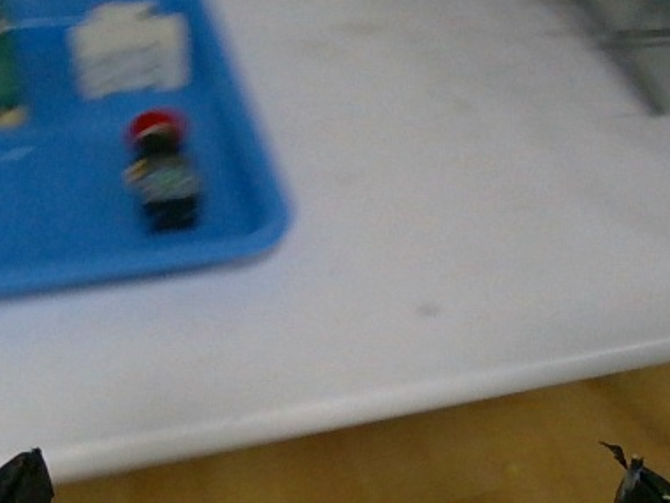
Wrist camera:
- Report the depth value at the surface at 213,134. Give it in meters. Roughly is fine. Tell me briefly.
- Estimated at 0.50 m.
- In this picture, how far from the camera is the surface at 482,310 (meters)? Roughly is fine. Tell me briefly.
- Depth: 0.44 m.
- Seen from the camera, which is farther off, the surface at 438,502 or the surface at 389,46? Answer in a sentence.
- I'd go with the surface at 438,502.
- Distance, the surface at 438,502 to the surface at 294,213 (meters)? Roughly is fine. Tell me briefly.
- About 0.65 m apart.
